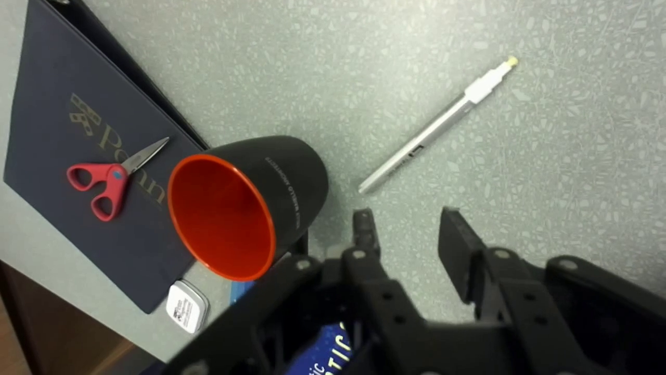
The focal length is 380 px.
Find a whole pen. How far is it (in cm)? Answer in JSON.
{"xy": [479, 89], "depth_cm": 22.0}
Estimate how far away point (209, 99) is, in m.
0.325
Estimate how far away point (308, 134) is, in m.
0.290
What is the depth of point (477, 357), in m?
0.086
